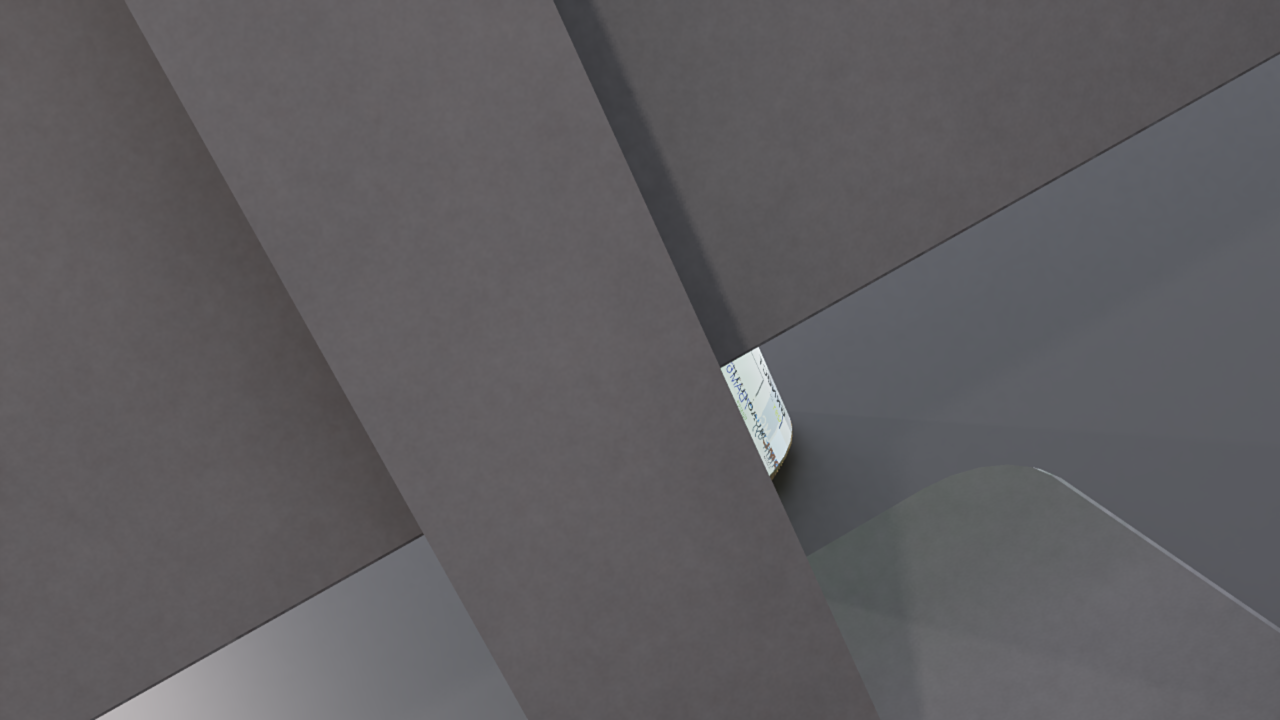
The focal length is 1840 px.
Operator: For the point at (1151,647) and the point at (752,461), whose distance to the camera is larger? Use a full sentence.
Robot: Of the point at (1151,647) and the point at (752,461), the one sitting further away is the point at (1151,647).
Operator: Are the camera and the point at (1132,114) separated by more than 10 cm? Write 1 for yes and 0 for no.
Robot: 1
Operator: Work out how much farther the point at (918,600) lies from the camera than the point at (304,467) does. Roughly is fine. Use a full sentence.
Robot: Relative to the camera, the point at (918,600) is deeper than the point at (304,467) by 11 cm.
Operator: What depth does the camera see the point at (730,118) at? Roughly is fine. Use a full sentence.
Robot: The point at (730,118) lies at roughly 32 cm from the camera.
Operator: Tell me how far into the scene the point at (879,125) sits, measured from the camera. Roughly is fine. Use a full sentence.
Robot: Relative to the camera, the point at (879,125) sits at a depth of 33 cm.
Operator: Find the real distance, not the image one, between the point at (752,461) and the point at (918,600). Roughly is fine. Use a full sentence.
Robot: The distance from the point at (752,461) to the point at (918,600) is 12 cm.
